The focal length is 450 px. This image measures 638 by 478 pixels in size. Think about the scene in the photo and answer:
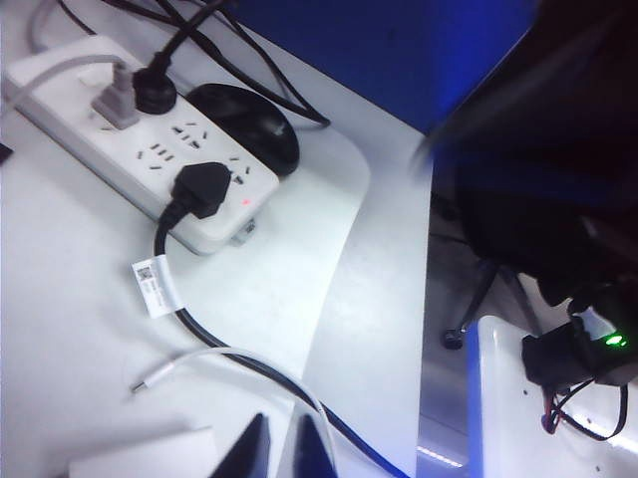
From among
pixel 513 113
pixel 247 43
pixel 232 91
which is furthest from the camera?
pixel 247 43

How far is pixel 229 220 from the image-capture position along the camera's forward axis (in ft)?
1.050

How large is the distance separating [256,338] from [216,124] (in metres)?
0.178

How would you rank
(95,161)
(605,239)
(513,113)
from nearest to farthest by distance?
(513,113), (95,161), (605,239)

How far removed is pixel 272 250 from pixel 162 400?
0.139m

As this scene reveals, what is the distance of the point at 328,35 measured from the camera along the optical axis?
1.935 ft

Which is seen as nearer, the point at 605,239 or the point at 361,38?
the point at 361,38

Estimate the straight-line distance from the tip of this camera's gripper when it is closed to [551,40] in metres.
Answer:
0.140

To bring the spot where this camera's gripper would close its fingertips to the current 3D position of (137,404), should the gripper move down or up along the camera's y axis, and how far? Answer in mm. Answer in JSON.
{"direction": "down", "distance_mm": 55}

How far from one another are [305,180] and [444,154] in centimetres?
28.9

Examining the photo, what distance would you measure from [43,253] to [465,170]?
0.253 metres

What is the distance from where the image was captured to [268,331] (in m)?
0.320

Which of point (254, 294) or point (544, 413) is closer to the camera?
point (254, 294)

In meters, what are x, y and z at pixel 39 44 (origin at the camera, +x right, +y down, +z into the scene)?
(-0.227, -0.155, 0.357)

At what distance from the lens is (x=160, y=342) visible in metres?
0.280

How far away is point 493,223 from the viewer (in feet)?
4.050

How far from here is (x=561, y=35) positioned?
0.146 metres

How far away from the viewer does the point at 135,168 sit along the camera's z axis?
1.001 feet

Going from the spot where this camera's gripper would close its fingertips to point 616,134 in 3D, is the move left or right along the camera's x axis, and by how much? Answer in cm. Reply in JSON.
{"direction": "right", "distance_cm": 10.1}

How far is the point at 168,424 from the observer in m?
0.258

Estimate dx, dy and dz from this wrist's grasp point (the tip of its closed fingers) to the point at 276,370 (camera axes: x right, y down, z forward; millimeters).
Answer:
(-24, 48, 203)

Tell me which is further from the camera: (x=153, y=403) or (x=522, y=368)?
(x=522, y=368)

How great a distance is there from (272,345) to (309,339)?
31mm

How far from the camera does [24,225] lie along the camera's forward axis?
0.913 ft

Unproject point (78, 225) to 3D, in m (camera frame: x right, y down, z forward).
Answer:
(-0.161, -0.010, 0.295)

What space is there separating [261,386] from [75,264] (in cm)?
13.9

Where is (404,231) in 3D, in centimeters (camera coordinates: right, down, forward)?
(8.8, -1.0, 51.6)
